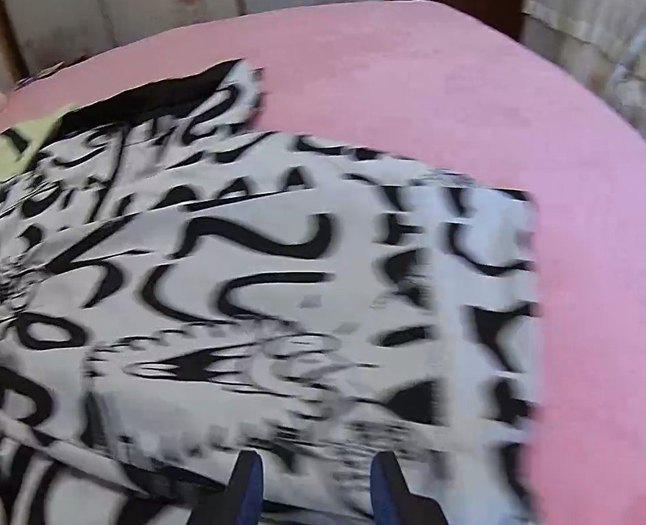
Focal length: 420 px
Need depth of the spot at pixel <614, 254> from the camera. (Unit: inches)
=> About 9.4in.
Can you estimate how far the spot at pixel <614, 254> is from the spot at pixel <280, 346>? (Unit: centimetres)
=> About 23.7cm.
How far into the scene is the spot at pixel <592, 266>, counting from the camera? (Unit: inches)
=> About 9.1in.
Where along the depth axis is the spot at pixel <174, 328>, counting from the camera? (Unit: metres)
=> About 0.214m.
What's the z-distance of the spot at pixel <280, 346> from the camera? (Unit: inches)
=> About 8.0in.
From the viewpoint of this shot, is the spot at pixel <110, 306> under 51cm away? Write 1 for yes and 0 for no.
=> 1
